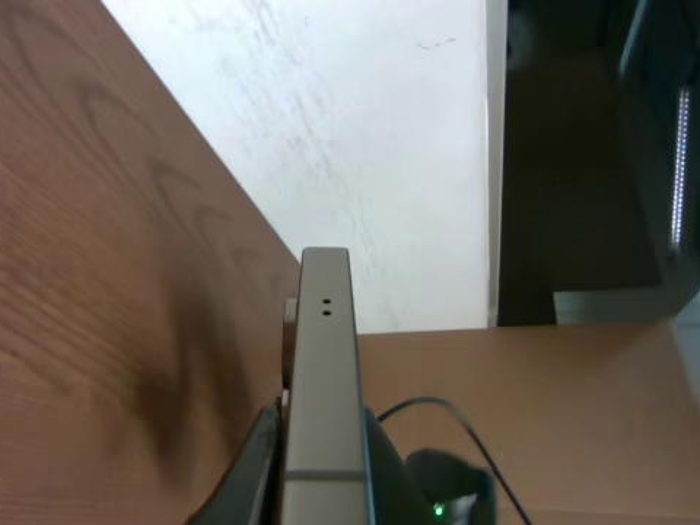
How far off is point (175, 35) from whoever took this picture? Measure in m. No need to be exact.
0.48 m
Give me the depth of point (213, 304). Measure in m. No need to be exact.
0.61 m
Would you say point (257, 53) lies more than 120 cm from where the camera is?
No
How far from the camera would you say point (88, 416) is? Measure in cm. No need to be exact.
40 cm
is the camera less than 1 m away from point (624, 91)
Yes
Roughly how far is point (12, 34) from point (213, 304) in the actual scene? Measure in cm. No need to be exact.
36 cm
